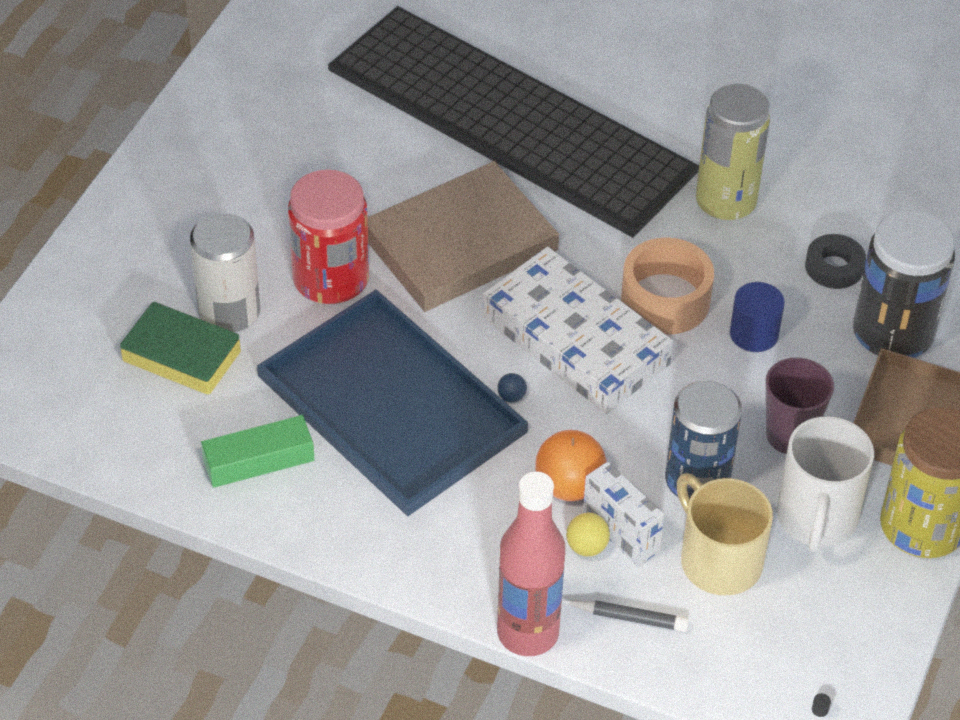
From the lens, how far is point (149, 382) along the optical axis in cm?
241.1

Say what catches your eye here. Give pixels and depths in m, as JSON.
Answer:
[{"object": "can", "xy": [225, 271], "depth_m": 2.376}, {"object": "tray", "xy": [392, 401], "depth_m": 2.396}]

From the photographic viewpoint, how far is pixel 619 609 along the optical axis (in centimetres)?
222.2

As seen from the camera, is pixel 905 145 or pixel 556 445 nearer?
pixel 556 445

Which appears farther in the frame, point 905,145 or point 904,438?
point 905,145

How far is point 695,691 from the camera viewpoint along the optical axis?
218.1cm

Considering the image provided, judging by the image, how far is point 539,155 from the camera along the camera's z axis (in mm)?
2610

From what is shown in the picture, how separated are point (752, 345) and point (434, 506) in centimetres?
39.1

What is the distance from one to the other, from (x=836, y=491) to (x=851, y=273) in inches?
14.12

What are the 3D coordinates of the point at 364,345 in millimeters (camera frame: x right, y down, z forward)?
(-122, -15, 2443)

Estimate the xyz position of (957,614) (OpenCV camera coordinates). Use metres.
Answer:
(0.646, 0.344, 3.141)

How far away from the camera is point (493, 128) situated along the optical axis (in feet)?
8.64

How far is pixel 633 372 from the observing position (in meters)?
2.38

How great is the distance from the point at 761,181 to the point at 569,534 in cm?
56.1

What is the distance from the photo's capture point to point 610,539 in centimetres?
228.8

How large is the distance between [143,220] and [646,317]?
1.862ft

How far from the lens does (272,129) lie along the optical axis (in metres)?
2.65
